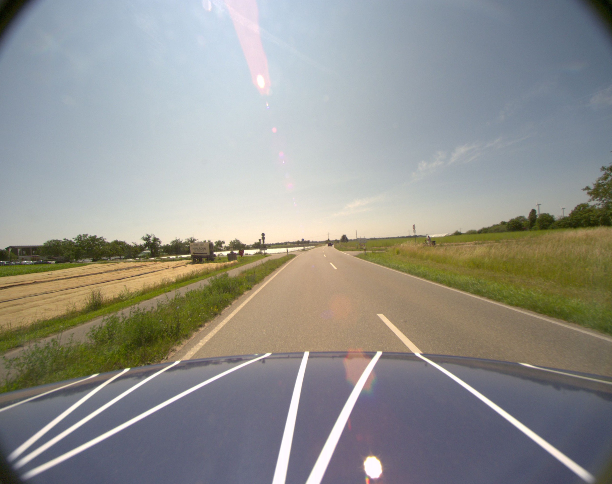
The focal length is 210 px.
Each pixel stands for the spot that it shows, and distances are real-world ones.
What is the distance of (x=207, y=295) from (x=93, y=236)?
83.9 m

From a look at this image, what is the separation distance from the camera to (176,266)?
1187 inches

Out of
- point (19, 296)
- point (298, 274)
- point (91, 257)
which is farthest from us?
point (91, 257)

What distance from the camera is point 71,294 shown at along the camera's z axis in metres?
14.2

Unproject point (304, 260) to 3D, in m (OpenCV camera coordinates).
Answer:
(-0.29, 1.49, 20.50)

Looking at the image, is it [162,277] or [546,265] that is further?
[162,277]

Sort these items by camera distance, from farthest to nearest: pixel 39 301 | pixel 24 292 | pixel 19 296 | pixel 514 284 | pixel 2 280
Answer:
1. pixel 2 280
2. pixel 24 292
3. pixel 19 296
4. pixel 39 301
5. pixel 514 284

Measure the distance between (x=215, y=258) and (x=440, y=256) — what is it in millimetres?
29667

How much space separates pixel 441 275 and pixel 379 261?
6.48 meters

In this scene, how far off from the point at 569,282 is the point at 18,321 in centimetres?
2049

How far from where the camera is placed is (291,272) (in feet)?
40.3

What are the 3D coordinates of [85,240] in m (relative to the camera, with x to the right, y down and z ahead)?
(-64.83, -1.25, 62.88)

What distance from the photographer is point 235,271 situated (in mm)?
16961

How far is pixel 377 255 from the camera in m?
22.6

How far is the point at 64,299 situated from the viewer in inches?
490

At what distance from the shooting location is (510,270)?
912cm

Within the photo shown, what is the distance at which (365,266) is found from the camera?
1404 cm

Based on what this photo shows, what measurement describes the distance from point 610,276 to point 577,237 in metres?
14.8

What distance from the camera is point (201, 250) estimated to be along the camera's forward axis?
32.8m

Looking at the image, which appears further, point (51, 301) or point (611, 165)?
point (611, 165)

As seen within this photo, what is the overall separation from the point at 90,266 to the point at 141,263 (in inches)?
595

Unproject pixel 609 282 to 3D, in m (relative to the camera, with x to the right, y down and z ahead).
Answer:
(9.20, 1.14, 6.53)

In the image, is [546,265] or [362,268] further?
[362,268]
